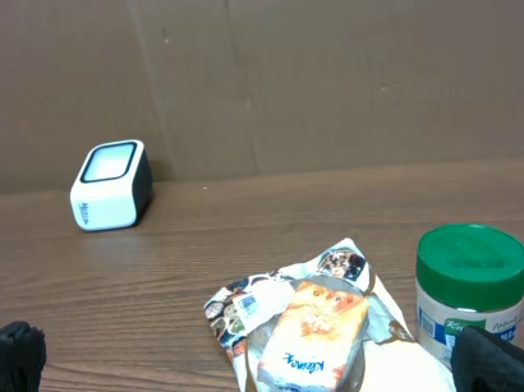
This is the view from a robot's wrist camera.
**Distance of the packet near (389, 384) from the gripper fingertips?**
7.6 in from the fingertips.

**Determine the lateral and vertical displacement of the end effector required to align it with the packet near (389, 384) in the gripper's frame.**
It's 3.2 in to the right and 5.4 in down.

